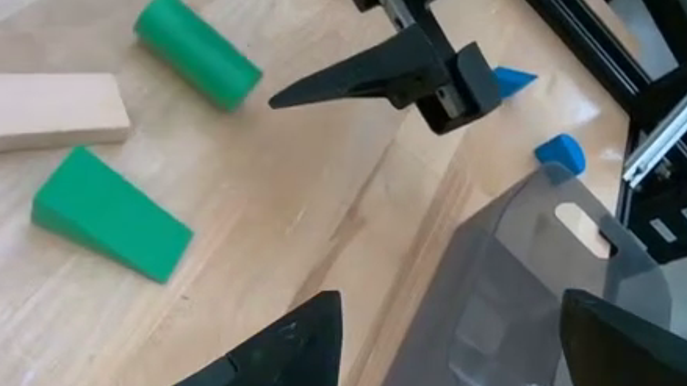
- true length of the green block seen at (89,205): 6.2 cm
